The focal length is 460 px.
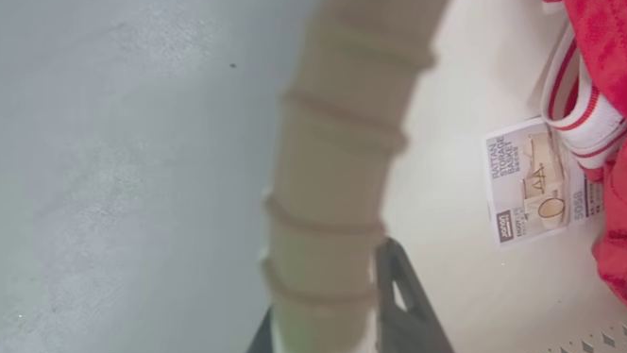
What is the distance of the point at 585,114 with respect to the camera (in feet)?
0.674

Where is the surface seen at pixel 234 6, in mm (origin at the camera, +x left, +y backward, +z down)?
(36, -233, -80)

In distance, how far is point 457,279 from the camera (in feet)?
0.821

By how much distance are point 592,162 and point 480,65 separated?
78mm

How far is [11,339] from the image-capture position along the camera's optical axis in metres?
0.261

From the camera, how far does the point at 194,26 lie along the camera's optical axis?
23.5cm

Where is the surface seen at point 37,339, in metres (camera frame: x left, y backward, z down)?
(0.152, -0.262, 0.090)

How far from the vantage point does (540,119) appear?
239 mm

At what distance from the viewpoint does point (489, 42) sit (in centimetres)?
23.0

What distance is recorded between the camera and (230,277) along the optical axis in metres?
0.266

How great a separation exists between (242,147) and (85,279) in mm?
111

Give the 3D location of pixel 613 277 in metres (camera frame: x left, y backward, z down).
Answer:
(-0.157, -0.223, 0.053)

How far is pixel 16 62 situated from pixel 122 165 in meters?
0.064

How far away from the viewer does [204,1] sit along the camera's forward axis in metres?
0.232

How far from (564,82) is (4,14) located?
10.40 inches

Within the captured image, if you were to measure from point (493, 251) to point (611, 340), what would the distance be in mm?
89

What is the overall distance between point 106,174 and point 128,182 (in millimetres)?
11

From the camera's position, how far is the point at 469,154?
24.0cm
